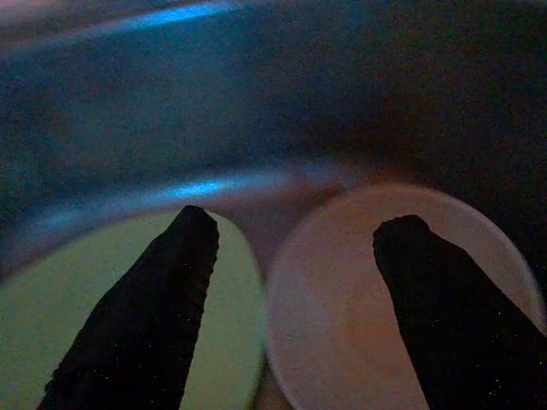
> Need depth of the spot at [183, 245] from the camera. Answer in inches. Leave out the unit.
3
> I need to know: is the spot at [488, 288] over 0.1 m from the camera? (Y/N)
N
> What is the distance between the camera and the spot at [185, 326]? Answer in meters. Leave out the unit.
0.07
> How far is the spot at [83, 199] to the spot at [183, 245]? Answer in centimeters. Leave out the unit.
28
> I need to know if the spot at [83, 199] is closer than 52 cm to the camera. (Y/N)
Y
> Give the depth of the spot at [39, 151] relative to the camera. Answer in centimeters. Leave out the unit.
28
